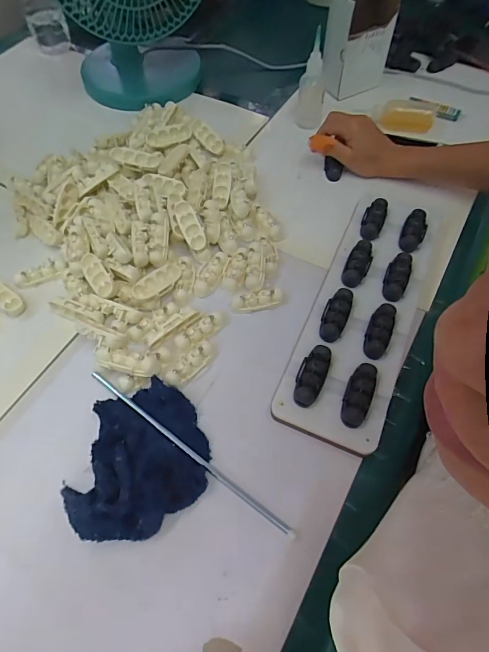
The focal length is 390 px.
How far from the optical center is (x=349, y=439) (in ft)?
1.164

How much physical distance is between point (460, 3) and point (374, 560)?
3.451 ft

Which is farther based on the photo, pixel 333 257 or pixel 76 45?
pixel 76 45

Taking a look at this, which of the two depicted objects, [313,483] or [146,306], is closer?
[313,483]

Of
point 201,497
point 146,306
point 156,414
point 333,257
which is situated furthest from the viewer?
point 333,257

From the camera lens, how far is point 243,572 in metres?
0.318

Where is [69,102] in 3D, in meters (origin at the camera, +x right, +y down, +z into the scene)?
(-0.299, -0.383, 0.675)

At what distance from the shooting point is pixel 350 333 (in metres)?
0.406

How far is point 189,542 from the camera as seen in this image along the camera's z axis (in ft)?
1.074

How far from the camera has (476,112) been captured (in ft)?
2.034

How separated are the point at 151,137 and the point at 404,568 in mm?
564

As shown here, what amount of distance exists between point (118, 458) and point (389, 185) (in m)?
0.470

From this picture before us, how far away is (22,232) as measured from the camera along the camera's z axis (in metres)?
0.500

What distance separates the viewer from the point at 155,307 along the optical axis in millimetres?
436

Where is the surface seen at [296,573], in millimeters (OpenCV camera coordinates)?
(42, 198, 316)

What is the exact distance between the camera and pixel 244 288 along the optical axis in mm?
457

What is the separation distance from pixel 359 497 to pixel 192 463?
0.150m

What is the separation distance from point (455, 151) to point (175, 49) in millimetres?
506

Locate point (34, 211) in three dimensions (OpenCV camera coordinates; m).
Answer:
(-0.272, -0.149, 0.512)

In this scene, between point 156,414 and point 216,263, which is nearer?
point 156,414

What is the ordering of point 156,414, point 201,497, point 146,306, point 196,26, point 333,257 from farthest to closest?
point 196,26, point 333,257, point 146,306, point 156,414, point 201,497

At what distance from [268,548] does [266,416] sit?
11.1cm

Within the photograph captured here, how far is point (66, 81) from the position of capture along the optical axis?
0.713m
